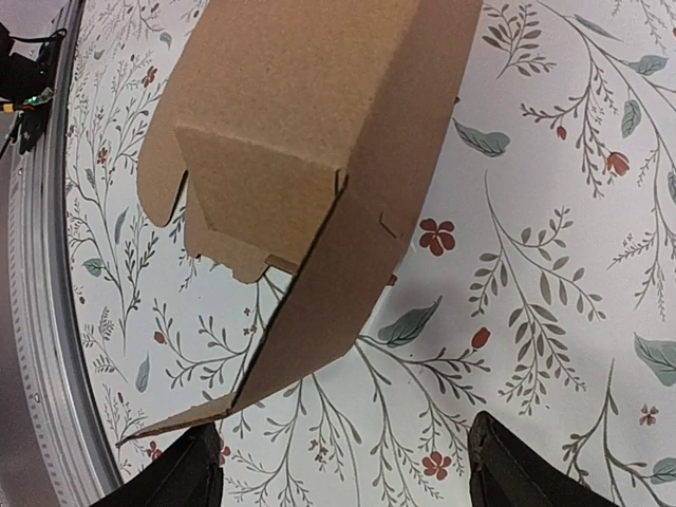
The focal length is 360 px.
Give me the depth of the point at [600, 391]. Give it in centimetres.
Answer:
~12 centimetres
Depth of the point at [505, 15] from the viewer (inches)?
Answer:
~6 inches
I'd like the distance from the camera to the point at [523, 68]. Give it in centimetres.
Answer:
~14 centimetres
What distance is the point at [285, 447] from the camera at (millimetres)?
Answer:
~166 millimetres
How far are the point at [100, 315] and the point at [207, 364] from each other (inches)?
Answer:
~5 inches
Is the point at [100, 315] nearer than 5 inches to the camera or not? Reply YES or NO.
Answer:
NO
